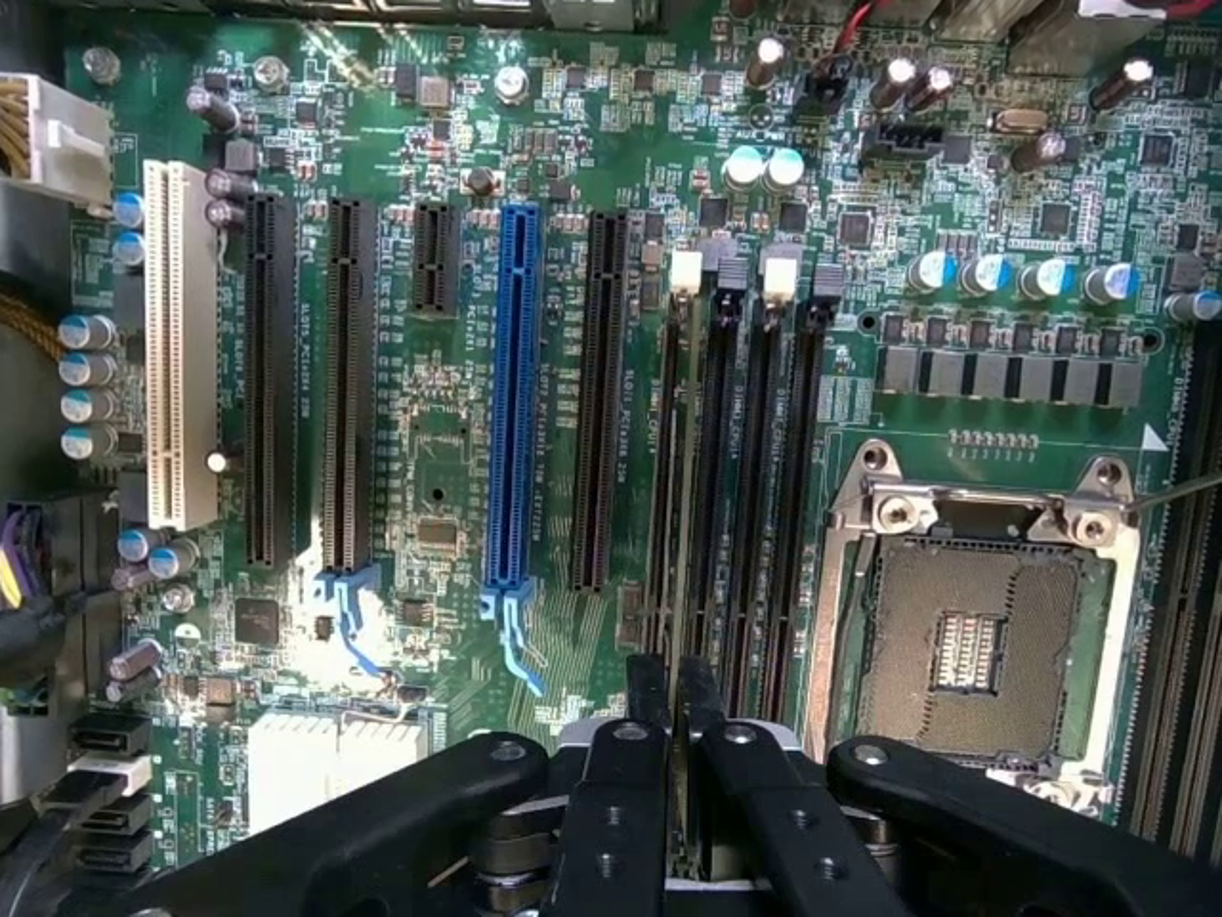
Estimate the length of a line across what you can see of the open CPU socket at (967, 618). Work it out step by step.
Actual size ≈ 7.8 cm
Edges: (816, 601), (1125, 636)
Size in pixels = √((1125 − 816)² + (636 − 601)²) = 311 px
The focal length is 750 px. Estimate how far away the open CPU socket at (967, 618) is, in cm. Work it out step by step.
Distance from the camera = focal length × actual size ÷ size in pixels = 750 × 7.8 ÷ 311 = 18.8 cm
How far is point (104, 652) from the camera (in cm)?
19.4
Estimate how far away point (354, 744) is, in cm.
19.4
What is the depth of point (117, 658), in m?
0.190
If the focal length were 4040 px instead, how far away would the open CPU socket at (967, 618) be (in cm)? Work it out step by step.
Distance from the camera = focal length × actual size ÷ size in pixels = 4040 × 7.8 ÷ 311 = 101.3 cm
